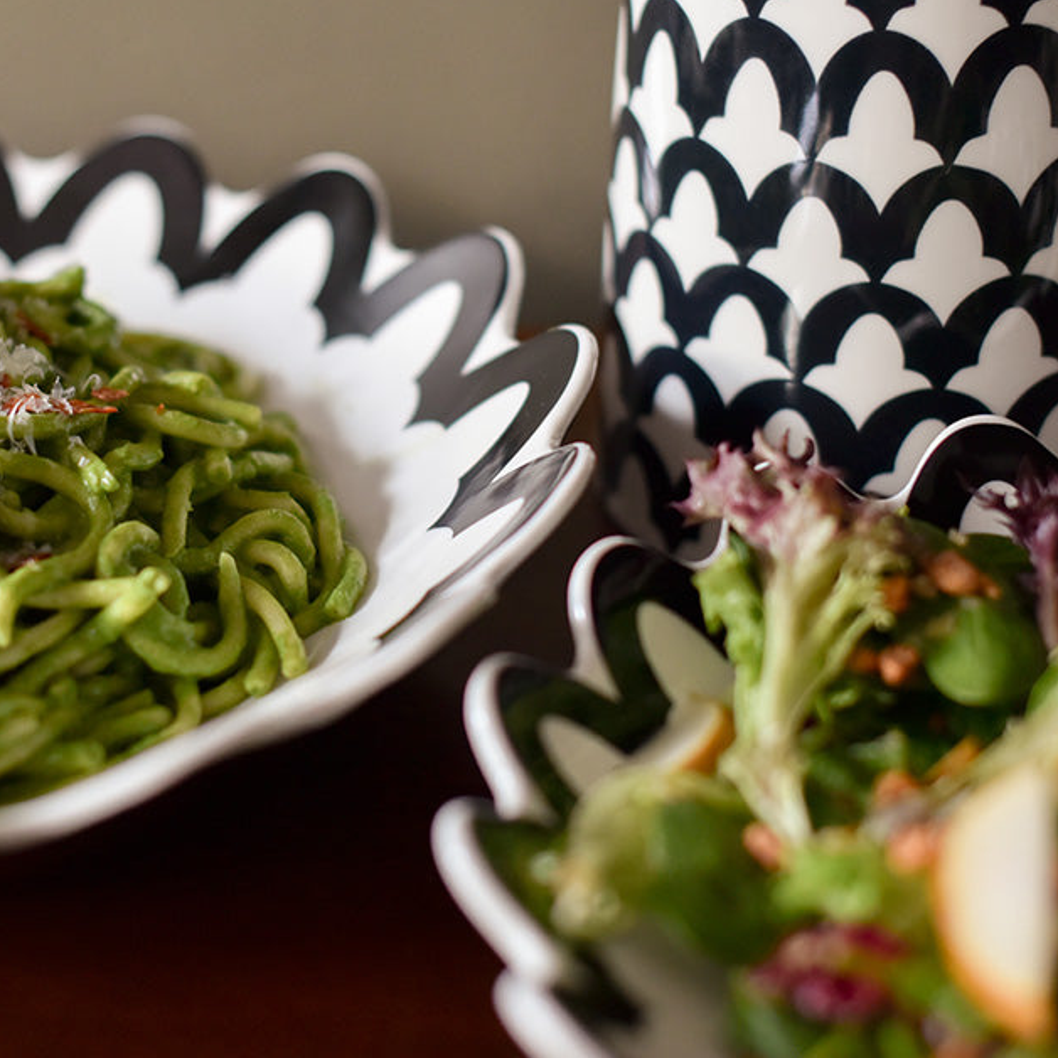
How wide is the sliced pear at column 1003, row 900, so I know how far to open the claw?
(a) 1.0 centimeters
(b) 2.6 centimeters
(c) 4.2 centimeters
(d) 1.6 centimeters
b
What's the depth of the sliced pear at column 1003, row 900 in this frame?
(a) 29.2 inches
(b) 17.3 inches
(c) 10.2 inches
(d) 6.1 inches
b
